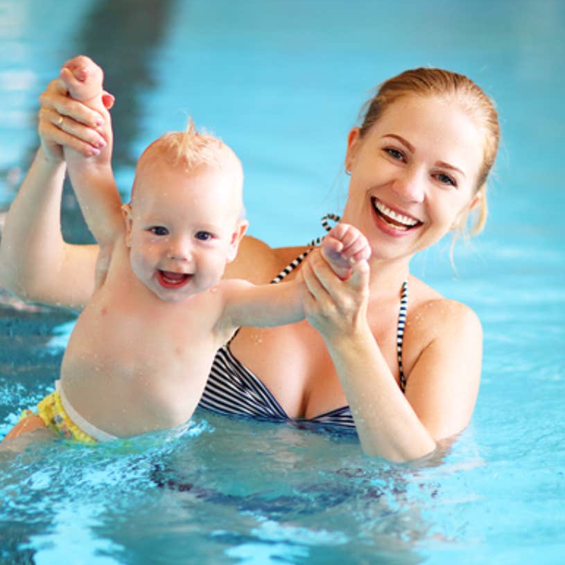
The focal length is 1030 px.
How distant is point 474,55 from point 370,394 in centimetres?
810

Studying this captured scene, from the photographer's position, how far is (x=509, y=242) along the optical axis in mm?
5635

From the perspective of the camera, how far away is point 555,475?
115 inches

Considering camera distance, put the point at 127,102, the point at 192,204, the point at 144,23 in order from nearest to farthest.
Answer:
the point at 192,204, the point at 127,102, the point at 144,23

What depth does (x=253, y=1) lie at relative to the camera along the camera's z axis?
43.6ft

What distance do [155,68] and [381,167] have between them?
21.5 feet

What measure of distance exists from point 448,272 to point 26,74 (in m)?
4.49

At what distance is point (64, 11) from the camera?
10947 mm

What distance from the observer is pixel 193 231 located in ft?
7.27

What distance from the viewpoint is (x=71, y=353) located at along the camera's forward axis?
2.42 meters

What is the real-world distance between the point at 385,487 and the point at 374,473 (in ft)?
0.17

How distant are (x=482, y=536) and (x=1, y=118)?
5318 millimetres

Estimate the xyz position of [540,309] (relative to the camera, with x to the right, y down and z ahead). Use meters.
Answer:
(1.18, 0.12, 4.73)

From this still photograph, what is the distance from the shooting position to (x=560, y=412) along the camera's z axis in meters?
3.47

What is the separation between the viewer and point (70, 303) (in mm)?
2905

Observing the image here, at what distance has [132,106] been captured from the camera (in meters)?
7.62

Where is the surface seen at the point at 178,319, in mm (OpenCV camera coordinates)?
(-240, 86, 2385)

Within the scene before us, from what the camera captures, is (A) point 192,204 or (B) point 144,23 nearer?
(A) point 192,204

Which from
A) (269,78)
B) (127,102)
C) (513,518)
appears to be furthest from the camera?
(269,78)

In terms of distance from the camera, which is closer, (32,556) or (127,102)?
(32,556)

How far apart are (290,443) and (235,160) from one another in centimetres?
85

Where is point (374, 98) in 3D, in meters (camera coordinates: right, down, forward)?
(0.27, -0.53, 2.99)
